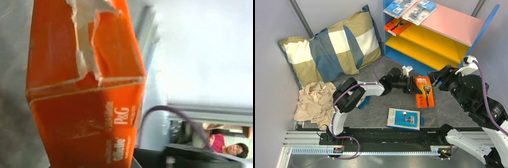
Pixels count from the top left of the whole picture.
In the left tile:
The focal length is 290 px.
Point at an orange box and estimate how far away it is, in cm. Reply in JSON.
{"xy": [84, 151], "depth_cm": 7.8}
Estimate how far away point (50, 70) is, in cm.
6.2
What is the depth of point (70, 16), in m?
0.068
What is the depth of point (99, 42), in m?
0.064
